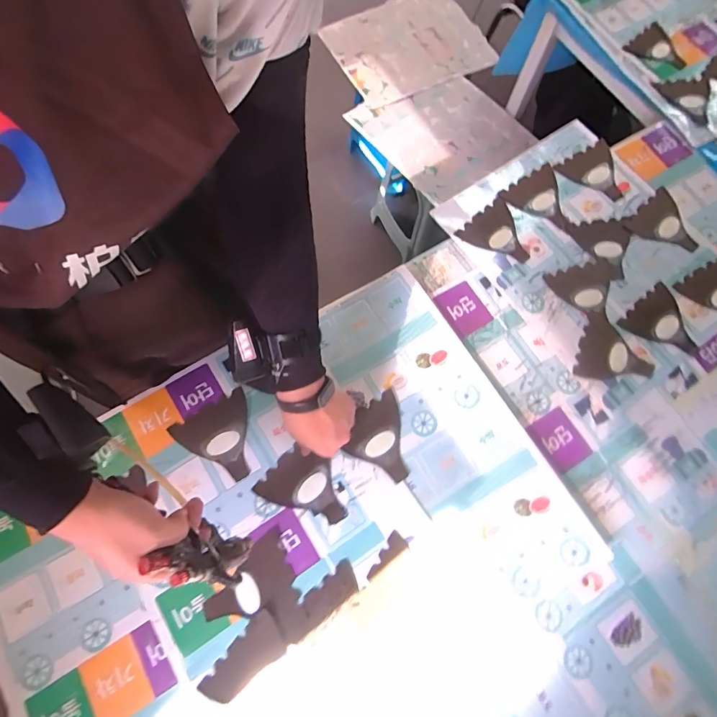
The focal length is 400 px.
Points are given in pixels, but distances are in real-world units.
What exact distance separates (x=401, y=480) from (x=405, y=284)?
31.7 cm

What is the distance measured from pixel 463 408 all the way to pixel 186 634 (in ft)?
1.603

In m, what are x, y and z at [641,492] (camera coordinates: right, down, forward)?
(0.420, 0.199, 0.601)

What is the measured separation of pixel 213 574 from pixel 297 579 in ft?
0.637

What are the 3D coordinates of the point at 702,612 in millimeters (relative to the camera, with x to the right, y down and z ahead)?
(462, 341, 541)

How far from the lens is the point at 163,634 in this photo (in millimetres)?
527

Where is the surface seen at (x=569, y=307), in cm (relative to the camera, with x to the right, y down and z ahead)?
(36.2, -8.7, 69.5)

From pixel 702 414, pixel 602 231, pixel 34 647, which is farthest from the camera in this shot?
pixel 602 231

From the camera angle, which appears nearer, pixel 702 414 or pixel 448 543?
pixel 448 543

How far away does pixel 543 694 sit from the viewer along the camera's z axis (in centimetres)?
52.5

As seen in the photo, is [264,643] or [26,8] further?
[264,643]

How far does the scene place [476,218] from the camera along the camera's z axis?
0.755 meters

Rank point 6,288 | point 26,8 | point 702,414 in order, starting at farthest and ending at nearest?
point 702,414 → point 6,288 → point 26,8

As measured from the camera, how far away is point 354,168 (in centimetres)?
169.2

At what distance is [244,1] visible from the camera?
23.5 centimetres

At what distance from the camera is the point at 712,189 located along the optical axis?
0.835 metres

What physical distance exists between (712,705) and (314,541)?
54.5 cm

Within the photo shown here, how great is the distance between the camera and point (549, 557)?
556 millimetres

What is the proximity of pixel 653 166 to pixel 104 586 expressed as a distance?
123.4 centimetres

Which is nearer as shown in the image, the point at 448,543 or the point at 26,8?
the point at 26,8

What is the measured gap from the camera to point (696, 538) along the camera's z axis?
0.569m

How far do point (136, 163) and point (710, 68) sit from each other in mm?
1321

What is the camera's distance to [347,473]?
0.595m
